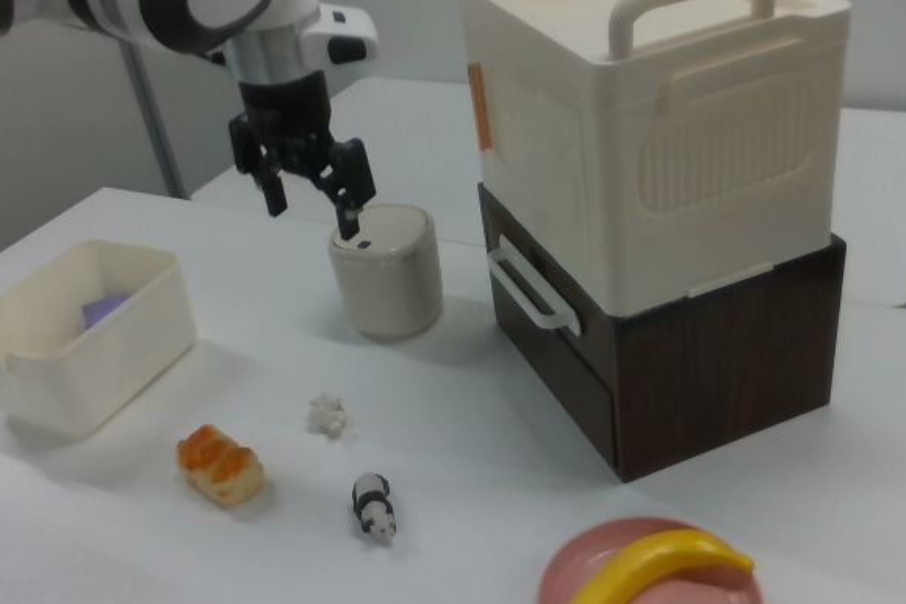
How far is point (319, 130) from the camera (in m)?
0.84
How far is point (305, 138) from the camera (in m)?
0.85
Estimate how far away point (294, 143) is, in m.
0.86
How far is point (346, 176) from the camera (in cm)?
84.4
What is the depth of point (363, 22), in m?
0.81
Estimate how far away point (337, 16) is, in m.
0.81
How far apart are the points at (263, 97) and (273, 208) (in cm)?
15.8
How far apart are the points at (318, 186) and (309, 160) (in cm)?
2.5
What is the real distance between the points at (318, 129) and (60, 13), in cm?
22.3
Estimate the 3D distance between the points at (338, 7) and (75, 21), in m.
0.22
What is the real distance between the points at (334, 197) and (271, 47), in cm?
15.5
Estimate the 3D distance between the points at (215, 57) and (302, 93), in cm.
7.9
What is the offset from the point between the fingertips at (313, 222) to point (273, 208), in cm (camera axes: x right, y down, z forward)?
-4.2, -1.5, 0.9
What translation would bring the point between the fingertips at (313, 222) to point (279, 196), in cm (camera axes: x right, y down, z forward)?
-3.6, -2.7, 1.1
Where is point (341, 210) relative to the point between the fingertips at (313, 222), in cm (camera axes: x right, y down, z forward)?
3.4, -0.8, -5.0
